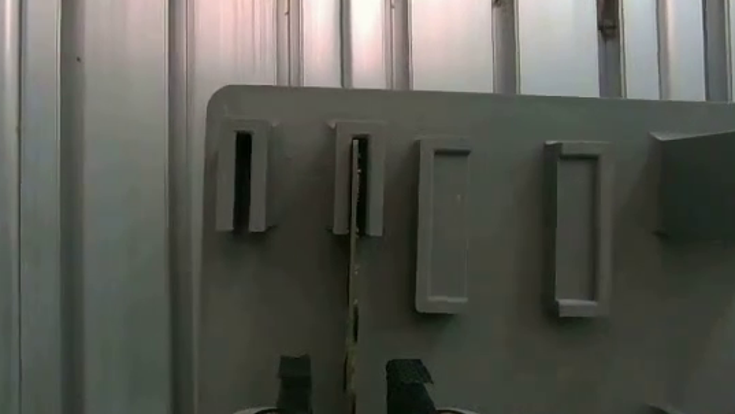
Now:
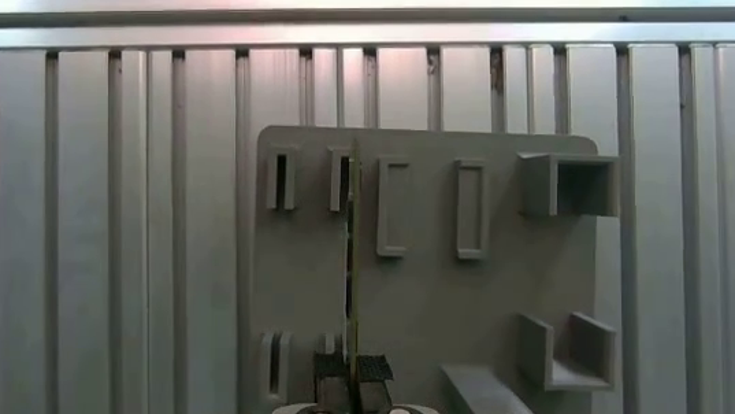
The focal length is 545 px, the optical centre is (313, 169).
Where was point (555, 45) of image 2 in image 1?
out of view
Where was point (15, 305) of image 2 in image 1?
out of view
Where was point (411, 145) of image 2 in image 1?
[470, 119]
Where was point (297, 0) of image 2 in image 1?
out of view
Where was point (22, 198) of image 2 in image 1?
out of view
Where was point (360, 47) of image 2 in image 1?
out of view
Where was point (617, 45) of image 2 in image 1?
out of view
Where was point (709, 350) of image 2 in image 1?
out of view
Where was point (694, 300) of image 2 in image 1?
out of view
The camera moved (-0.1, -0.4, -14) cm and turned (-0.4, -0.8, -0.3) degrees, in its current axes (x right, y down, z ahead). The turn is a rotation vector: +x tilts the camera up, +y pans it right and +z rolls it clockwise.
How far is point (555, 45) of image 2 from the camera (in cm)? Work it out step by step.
Match in image 1: out of view, so can't triangulate
Depth ≈ 34.0 cm
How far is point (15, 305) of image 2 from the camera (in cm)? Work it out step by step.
Match in image 1: out of view, so can't triangulate
Depth ≈ 33.3 cm
